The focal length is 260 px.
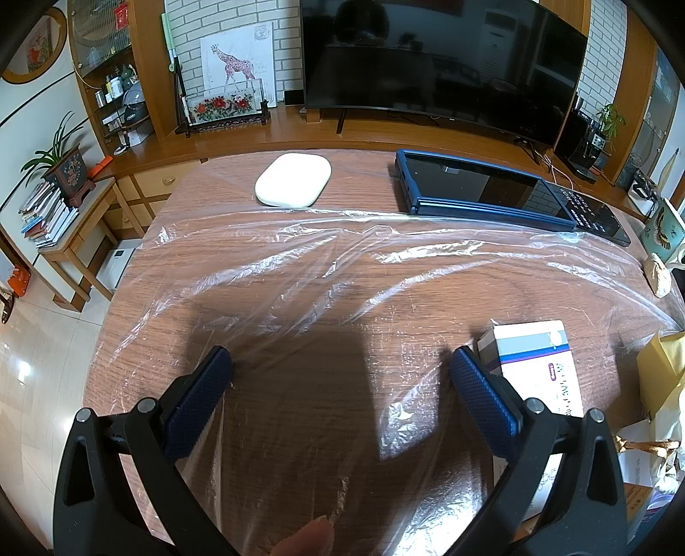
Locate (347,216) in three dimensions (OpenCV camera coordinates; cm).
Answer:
(0.5, -4.1, 16.6)

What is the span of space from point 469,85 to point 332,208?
1081 mm

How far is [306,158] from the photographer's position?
0.589 feet

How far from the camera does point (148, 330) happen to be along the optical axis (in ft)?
0.391

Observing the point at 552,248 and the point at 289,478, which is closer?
the point at 289,478

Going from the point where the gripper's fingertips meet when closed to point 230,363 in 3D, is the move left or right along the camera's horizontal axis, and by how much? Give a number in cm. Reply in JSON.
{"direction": "left", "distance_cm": 4.9}

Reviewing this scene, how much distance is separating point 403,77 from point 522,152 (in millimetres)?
676

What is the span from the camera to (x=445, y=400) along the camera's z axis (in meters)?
0.102

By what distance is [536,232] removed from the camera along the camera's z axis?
16.3 centimetres

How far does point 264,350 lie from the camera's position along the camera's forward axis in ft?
0.382

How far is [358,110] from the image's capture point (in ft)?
3.407

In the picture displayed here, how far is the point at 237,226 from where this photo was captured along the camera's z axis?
0.537 feet

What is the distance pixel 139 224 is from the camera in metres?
1.175

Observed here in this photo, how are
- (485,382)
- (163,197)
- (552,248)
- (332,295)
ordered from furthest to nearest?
(163,197) → (552,248) → (332,295) → (485,382)

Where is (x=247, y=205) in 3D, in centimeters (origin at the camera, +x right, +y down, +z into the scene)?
(-6.6, -5.3, 17.5)

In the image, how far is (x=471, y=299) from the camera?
13.2 centimetres

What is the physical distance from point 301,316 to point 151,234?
0.465 feet

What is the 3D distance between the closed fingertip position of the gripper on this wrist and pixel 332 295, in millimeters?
27

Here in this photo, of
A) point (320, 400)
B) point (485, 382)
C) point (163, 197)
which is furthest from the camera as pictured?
point (163, 197)

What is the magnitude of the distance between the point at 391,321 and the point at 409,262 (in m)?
0.039

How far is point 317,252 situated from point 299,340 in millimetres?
54

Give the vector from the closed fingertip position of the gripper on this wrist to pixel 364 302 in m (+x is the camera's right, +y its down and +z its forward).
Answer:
(0.013, -0.023, 0.001)

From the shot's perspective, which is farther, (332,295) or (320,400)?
(332,295)

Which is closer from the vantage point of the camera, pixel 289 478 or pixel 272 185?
pixel 289 478

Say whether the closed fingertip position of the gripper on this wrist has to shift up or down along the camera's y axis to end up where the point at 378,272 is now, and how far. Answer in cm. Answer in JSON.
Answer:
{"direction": "up", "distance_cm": 3.8}

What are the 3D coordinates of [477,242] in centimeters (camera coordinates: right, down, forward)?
(9.0, -2.4, 15.5)

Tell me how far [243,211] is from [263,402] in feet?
0.415
